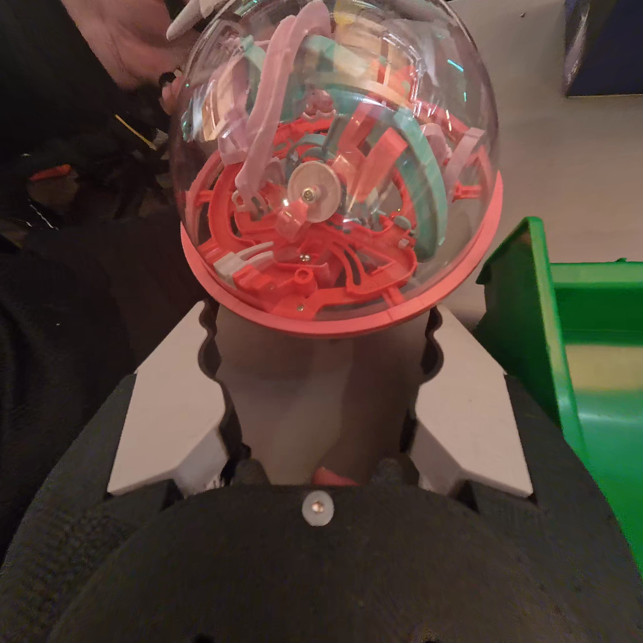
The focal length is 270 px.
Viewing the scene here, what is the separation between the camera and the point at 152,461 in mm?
60

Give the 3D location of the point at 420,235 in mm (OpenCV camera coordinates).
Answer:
(36, -31, 97)

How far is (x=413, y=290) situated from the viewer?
0.339ft

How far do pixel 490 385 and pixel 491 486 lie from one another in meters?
0.032

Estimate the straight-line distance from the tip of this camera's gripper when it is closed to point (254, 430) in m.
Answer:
0.110

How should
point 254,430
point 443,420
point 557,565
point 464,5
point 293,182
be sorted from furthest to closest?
point 464,5
point 254,430
point 293,182
point 443,420
point 557,565

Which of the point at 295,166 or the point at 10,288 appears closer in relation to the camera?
the point at 295,166

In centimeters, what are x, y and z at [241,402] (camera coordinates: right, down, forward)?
(-5.9, 6.0, 20.0)

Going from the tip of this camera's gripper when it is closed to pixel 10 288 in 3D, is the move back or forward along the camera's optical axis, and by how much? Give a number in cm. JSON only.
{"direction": "forward", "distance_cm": 5.6}

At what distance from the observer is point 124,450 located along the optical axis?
0.204ft

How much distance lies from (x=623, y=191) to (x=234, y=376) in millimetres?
322

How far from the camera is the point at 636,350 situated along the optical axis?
162 mm

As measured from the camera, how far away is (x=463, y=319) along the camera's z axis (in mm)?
190

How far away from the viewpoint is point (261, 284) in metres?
0.103

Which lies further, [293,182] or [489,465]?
[293,182]

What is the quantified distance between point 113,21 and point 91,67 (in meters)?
0.046

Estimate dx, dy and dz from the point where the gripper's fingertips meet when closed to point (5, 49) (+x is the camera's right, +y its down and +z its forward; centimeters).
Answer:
(-23.7, -18.9, 5.0)

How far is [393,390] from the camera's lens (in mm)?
182

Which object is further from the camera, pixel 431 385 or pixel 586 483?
pixel 431 385

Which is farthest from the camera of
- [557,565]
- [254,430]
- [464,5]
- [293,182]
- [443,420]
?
[464,5]

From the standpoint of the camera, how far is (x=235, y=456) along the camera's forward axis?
0.179m

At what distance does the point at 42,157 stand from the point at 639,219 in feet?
4.498

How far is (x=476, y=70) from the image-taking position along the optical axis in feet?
0.314

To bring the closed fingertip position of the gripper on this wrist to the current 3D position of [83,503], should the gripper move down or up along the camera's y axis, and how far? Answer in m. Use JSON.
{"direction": "down", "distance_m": 0.051}

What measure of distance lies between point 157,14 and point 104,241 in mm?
207

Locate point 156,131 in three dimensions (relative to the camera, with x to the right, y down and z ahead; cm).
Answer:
(-58.8, -67.8, 96.0)

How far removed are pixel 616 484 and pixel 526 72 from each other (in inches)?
13.96
